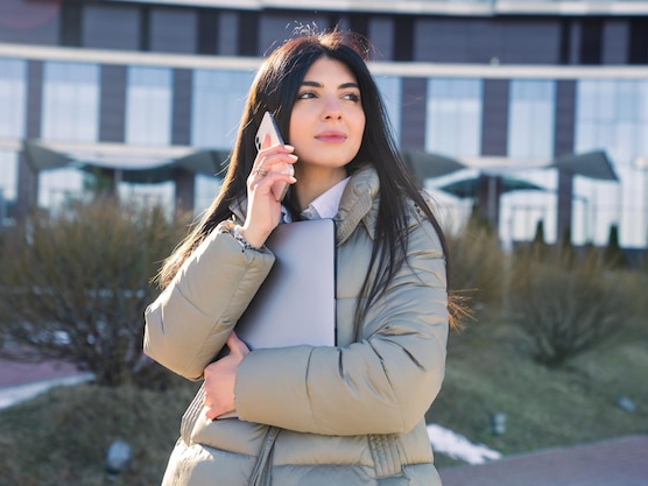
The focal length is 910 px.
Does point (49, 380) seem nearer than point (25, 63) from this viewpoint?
Yes

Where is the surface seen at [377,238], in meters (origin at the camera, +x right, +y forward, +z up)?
(0.11, 1.97, 0.01)

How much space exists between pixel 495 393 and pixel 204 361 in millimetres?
10430

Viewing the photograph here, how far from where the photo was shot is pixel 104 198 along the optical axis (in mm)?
8562

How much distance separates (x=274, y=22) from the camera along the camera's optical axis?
131 ft

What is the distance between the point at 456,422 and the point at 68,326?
4.65 meters

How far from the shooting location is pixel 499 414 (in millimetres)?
10594

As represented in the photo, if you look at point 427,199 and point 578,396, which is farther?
point 578,396

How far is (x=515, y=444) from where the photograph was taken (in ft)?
32.4

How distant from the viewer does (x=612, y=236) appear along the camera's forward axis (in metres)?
36.4

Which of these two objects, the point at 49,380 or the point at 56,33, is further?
the point at 56,33

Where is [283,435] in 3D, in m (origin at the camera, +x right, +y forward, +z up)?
(-0.08, 1.88, -0.40)

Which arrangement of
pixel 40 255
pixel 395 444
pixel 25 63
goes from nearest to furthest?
pixel 395 444 → pixel 40 255 → pixel 25 63

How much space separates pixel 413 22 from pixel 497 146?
21.8ft

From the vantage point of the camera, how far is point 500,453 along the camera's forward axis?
942cm

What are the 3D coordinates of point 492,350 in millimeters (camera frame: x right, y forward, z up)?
(2665, 14469, -1697)

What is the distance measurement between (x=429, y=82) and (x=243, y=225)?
126ft

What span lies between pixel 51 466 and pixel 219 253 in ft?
17.9

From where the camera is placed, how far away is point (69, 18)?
129 feet

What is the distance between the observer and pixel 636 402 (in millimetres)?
13078

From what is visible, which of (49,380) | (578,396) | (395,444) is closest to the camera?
(395,444)

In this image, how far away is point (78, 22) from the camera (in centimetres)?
3947

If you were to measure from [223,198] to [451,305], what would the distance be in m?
0.63
